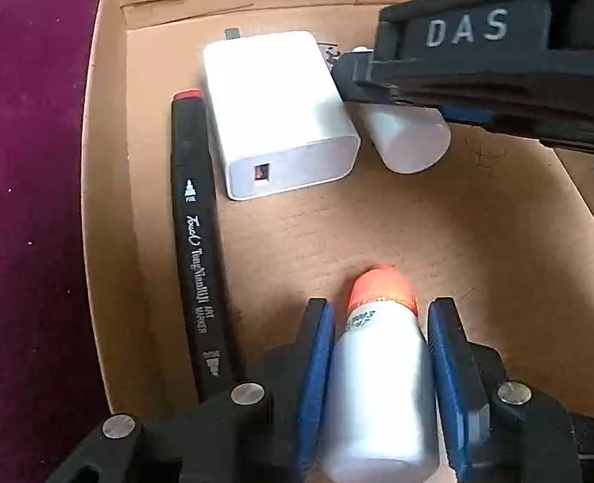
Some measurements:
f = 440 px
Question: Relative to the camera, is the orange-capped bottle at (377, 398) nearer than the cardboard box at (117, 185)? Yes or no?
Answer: Yes

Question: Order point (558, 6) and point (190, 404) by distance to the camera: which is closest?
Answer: Point (558, 6)

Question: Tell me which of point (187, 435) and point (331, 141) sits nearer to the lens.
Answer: Point (187, 435)

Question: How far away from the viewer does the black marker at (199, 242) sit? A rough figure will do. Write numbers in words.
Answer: Thirteen centimetres

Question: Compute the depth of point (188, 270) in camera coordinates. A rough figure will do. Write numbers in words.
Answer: Thirteen centimetres

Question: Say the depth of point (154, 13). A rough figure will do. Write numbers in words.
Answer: Nineteen centimetres

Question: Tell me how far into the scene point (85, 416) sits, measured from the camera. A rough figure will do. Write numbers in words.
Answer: Twelve centimetres

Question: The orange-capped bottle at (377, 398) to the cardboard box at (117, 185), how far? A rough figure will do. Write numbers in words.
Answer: Eleven centimetres

